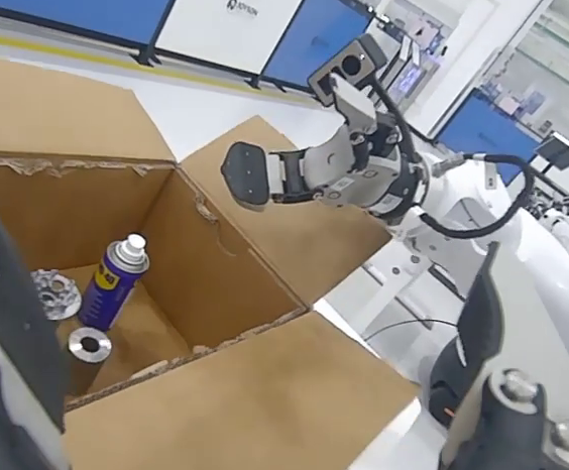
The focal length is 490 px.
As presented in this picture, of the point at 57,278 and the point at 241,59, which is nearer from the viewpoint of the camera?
the point at 57,278

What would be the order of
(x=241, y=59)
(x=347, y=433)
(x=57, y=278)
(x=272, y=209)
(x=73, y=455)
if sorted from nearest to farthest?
(x=73, y=455), (x=347, y=433), (x=57, y=278), (x=272, y=209), (x=241, y=59)

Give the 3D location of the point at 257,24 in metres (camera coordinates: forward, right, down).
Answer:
(4.034, -0.223, -1.792)

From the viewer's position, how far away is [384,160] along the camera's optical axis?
0.38 metres

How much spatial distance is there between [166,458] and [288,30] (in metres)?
4.64

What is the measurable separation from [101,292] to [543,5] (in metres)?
8.74

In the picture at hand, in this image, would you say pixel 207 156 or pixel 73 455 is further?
pixel 207 156

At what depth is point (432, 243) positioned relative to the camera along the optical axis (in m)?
0.47

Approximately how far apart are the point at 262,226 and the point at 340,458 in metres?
0.25

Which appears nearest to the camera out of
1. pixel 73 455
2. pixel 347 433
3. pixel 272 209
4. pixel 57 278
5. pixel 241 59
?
pixel 73 455

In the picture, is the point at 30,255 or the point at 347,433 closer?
the point at 347,433

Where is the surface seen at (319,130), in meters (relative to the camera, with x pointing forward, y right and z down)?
(4.733, 0.341, -1.023)

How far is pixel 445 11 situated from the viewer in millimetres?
7930

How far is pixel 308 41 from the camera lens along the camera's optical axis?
189.95 inches

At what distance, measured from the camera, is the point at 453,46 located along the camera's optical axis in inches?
301.58

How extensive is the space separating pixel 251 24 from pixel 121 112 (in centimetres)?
379.5

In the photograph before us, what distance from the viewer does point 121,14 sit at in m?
2.94

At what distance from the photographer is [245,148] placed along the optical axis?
0.40m

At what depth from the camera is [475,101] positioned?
794.6cm

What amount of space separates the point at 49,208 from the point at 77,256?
0.10m

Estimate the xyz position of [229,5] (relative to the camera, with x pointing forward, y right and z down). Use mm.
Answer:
(3625, -419, -1770)

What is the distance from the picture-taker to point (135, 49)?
3.24 meters

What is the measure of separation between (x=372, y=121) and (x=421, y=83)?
8.28 meters
